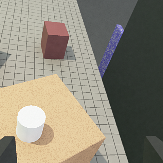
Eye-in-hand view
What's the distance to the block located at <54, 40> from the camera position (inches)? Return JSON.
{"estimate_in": 17.1}
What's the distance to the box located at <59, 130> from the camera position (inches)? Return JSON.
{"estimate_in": 9.3}
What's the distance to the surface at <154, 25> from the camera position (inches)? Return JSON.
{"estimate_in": 34.6}
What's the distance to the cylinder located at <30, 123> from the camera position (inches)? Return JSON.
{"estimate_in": 7.9}
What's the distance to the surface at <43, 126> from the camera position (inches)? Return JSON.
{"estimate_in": 8.3}
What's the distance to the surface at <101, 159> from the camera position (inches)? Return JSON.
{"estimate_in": 12.7}
